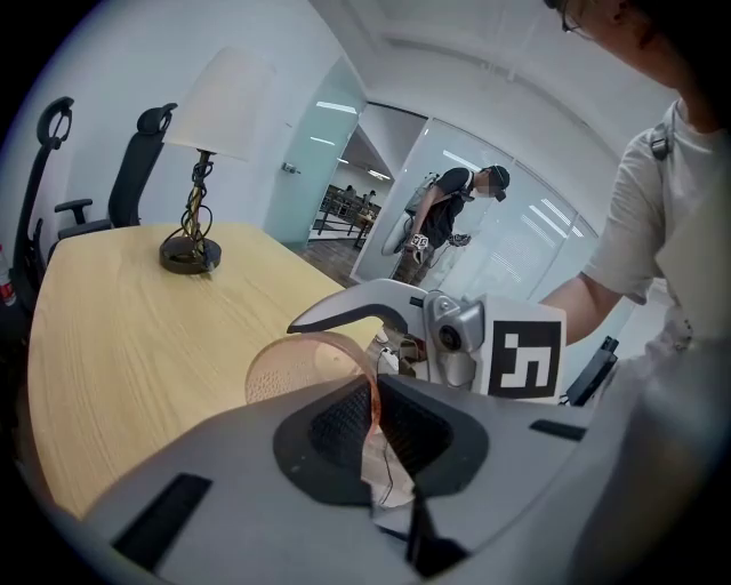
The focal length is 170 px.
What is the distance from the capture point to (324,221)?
308.6cm

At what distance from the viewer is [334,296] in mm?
129

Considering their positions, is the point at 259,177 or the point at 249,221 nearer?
the point at 259,177

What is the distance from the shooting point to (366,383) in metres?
0.095

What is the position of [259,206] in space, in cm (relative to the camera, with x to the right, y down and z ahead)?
(-106.5, -84.8, 143.7)

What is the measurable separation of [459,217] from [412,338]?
2.089m

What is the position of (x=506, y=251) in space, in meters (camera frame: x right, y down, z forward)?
(1.605, -0.467, 1.663)

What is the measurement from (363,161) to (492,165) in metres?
2.788

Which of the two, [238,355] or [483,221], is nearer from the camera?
[238,355]

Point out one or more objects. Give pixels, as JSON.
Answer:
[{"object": "cup", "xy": [302, 370]}, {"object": "table lamp", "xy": [206, 149]}, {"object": "person", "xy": [440, 217]}, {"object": "wooden table", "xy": [127, 319]}]

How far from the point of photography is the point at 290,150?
4.361ft

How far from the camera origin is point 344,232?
13.377 ft

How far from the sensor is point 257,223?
5.013ft

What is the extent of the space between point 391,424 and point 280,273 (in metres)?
0.389

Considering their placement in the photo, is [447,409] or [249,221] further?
[249,221]

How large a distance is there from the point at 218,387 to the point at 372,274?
2.169 m

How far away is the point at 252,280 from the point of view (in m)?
0.313

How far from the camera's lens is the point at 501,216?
1.570 meters
